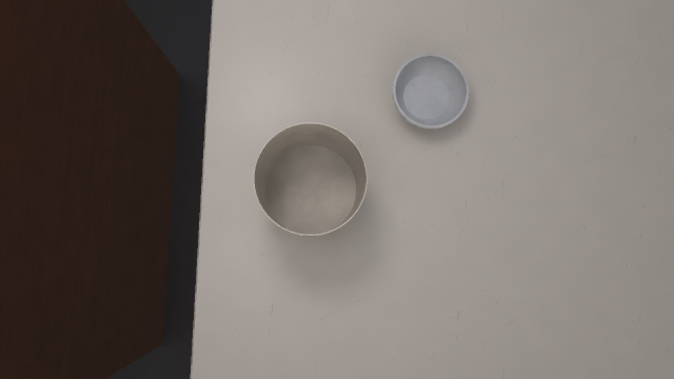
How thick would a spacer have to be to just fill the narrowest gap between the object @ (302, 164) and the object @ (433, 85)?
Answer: 75 mm
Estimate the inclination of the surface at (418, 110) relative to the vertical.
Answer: 89 deg
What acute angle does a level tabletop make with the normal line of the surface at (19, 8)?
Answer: 0 deg
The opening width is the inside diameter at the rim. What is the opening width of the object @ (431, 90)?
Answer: 79 mm
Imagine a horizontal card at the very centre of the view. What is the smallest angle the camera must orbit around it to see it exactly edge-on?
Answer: 83 deg
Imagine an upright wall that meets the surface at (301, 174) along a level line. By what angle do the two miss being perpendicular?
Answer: 0 deg
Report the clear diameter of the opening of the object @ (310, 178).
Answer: 106 mm
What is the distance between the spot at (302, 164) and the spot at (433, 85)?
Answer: 176 mm
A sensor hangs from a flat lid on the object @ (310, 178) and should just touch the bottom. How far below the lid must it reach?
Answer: 98 mm
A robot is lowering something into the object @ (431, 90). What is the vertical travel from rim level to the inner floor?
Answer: 27 mm
